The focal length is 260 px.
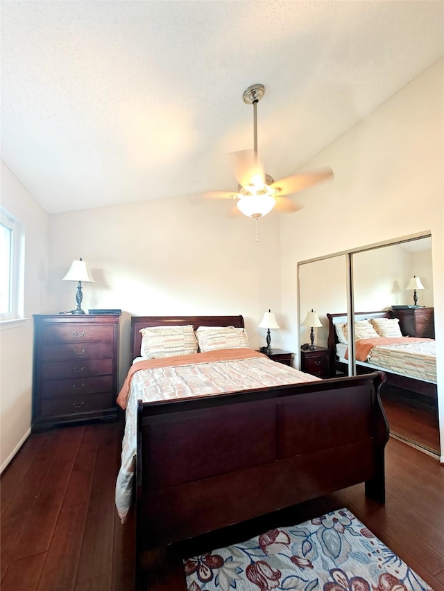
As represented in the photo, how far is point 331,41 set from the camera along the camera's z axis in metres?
1.71

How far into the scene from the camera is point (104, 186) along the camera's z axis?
9.20 feet

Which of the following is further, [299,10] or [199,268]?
[199,268]

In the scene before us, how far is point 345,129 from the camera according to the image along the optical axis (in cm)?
285

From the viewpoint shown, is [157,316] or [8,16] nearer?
[8,16]

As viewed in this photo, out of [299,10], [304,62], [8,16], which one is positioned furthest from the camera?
[304,62]

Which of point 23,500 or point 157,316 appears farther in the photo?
point 157,316

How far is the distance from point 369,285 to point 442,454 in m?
1.59

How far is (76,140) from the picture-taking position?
1.95 meters

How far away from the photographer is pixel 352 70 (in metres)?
2.00

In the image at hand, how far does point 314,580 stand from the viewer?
1.21m

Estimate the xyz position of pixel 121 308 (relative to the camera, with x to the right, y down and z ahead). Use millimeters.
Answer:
(-1327, 173, 3355)

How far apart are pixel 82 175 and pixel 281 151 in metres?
2.18

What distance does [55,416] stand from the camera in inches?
104

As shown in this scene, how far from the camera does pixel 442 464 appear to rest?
80.3 inches

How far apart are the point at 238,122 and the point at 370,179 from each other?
150 centimetres

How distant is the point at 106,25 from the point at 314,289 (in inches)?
126

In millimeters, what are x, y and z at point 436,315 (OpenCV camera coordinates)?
(1786, 167, 2123)

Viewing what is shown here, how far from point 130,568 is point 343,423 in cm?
137

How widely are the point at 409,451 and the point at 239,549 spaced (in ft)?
5.86

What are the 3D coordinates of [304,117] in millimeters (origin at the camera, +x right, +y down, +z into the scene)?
(792, -1704, 2439)

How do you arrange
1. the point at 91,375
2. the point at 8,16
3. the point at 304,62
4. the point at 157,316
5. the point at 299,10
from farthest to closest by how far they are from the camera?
the point at 157,316 > the point at 91,375 > the point at 304,62 > the point at 299,10 > the point at 8,16

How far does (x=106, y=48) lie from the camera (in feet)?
4.39
